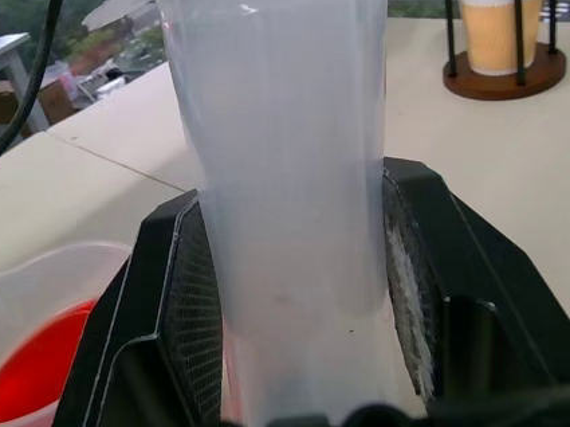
### What depth does the camera see the spot at pixel (478, 35) at? Report lengths in m.
0.479 meters.

### how far between the spot at pixel (267, 266) and the spot at pixel (217, 219)
Report lengths in m.
0.011 meters.

### what is distance of the spot at pixel (294, 398) to the camera
Report lengths in m.
0.100 meters.

### What's the camera depth reading for the spot at pixel (236, 109)? Report lengths in m.
0.079 meters.

